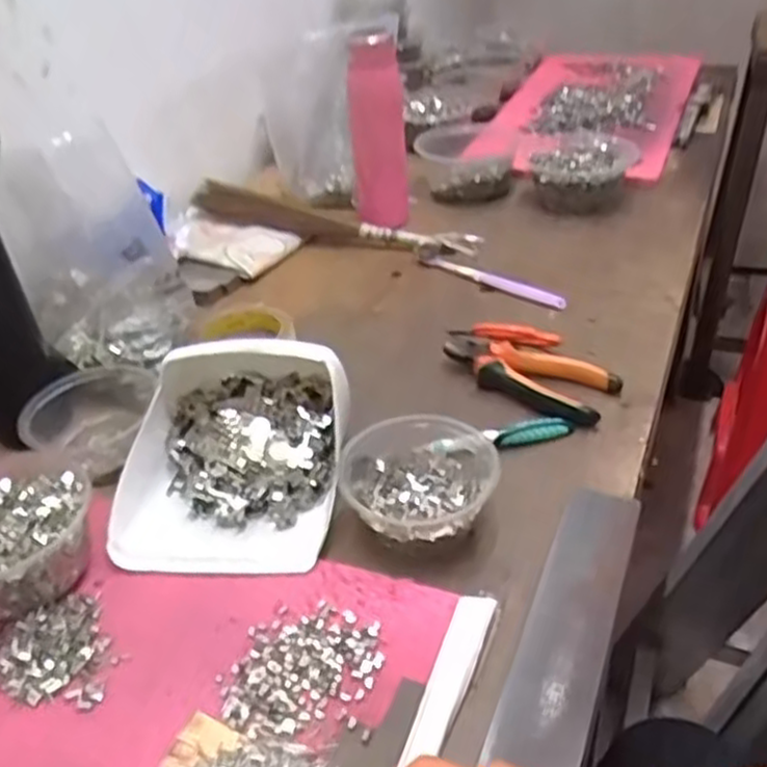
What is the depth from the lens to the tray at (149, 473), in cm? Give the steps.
Edge pixels: (126, 458), (339, 458)
Real size across the view ≈ 15.2 cm
Size in pixels = 339 - 126 = 213 px
Focal length ≈ 790 px
Depth = focal length * real size / size in pixels = 790 * 15.2 / 213 = 56.4 cm
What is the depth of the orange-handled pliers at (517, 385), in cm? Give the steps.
Edge pixels: (449, 336), (616, 394)
Real size across the view ≈ 15.0 cm
Size in pixels = sqrt((616 - 449)^2 + (394 - 336)^2) = 177 px
Depth = focal length * real size / size in pixels = 790 * 15.0 / 177 = 66.9 cm
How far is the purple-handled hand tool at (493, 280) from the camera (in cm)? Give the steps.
Edge pixels: (421, 258), (566, 306)
Real size across the view ≈ 16.0 cm
Size in pixels = sqrt((566 - 421)^2 + (306 - 258)^2) = 153 px
Depth = focal length * real size / size in pixels = 790 * 16.0 / 153 = 82.6 cm
